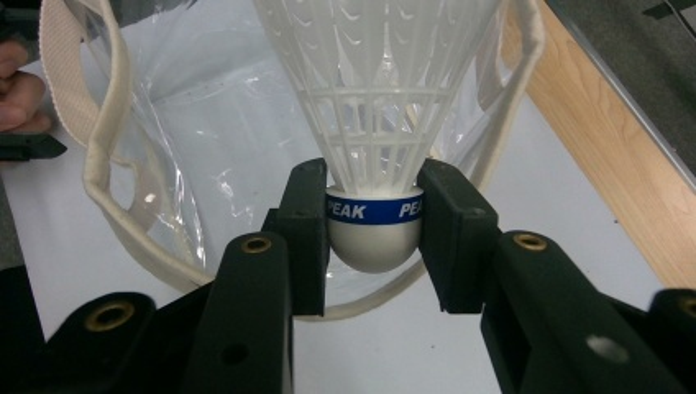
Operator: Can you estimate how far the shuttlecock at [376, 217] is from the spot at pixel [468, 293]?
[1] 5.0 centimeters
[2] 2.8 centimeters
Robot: [2] 2.8 centimeters
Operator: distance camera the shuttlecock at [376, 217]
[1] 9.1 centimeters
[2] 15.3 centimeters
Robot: [1] 9.1 centimeters
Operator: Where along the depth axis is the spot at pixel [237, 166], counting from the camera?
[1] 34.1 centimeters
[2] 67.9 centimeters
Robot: [1] 34.1 centimeters
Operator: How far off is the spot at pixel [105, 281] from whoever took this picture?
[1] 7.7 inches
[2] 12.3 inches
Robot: [2] 12.3 inches
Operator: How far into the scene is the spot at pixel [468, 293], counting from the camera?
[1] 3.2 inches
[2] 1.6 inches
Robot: [1] 3.2 inches
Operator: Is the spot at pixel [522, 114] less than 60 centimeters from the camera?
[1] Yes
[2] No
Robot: [1] Yes
